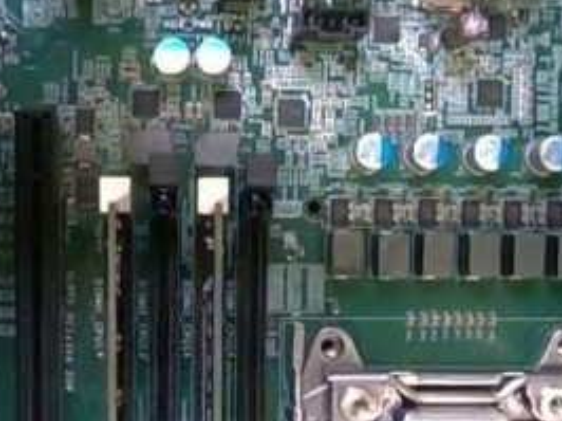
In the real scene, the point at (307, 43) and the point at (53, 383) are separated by 3.8 in, point to point.
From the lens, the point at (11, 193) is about 7.3 in away.
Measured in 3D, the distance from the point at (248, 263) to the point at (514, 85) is 2.9 in.
